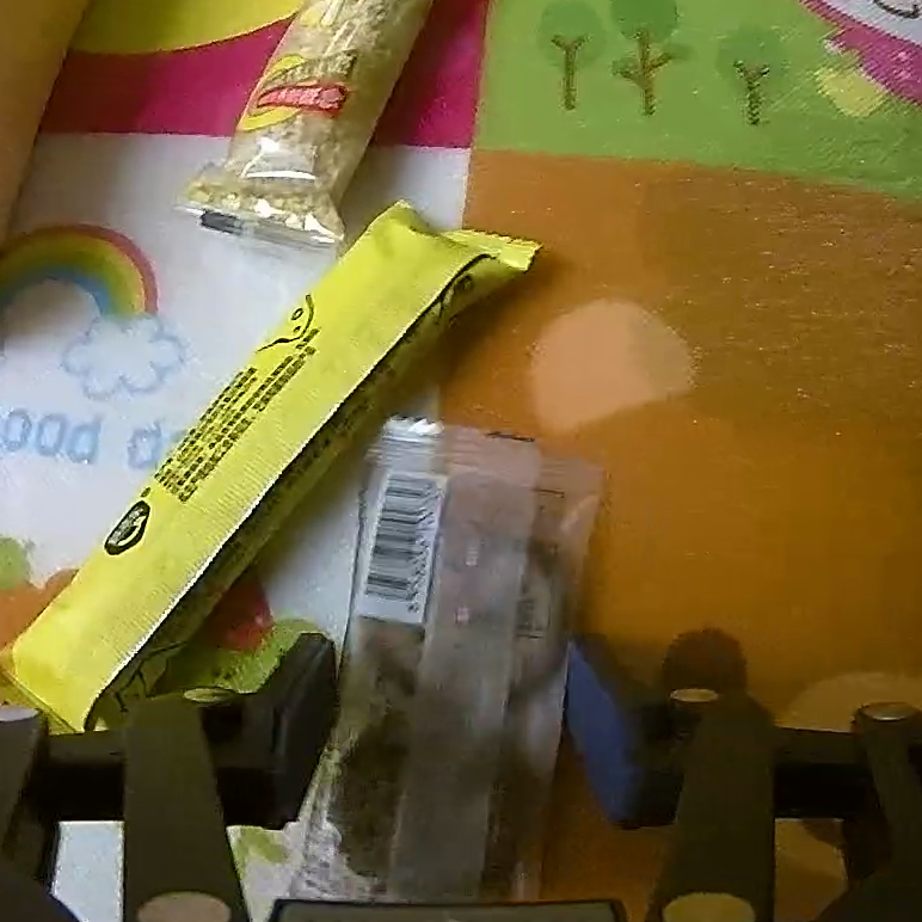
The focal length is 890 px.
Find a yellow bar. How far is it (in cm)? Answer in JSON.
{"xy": [268, 461], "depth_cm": 16.5}
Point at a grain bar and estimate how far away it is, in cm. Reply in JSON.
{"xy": [352, 43], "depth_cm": 19.4}
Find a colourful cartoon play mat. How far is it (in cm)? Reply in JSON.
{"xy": [770, 306], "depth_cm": 18.5}
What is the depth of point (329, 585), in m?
0.174
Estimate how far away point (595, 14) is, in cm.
21.1
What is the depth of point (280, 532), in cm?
17.6
